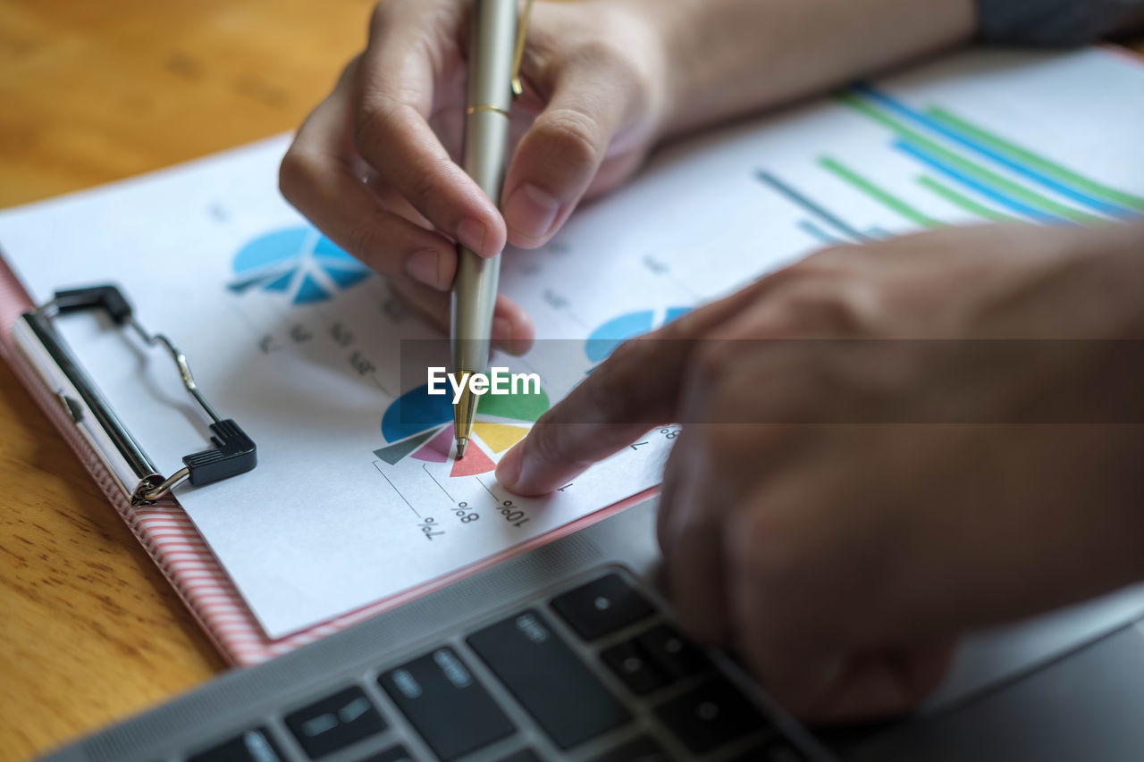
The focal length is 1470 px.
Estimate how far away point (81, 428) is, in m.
0.36
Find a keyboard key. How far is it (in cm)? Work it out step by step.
Location: (548, 679)
Edge pixels: (491, 626), (605, 732)
Size in the image = sqrt((605 - 491)**2 + (732 - 626)**2) = 156 px
Physical size ~ 3.1 cm
Distance from the camera = focal length * physical size / size in the image = 1470 * 3.1 / 156 = 29.2 cm
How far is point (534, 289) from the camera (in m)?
0.42
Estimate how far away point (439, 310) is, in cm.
40.3
